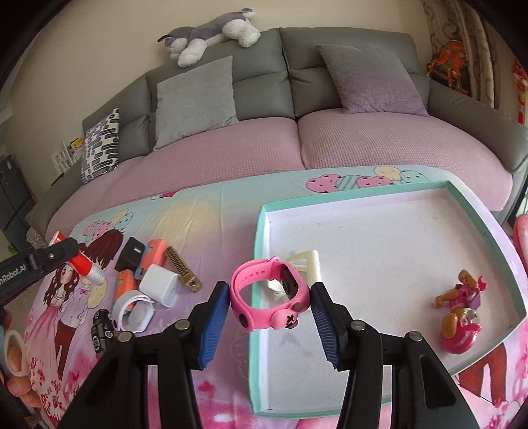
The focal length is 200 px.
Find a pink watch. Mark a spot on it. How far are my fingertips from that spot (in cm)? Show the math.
Where the fingertips would meet: pixel (269, 288), depth ≈ 12.9 cm
Pink watch: pixel (281, 316), depth ≈ 10.0 cm
Forward = object depth − fingertip depth = 10.0 − 12.9 = -2.9 cm
Right of the fingertips ≈ 0.6 cm
Down from the fingertips ≈ 0.7 cm
Distance = √(forward² + right² + down²) = √((-2.9)² + 0.6² + 0.7²) = 3.0 cm
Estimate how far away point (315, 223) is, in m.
0.25
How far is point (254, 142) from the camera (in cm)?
52.9
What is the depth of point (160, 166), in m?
0.58
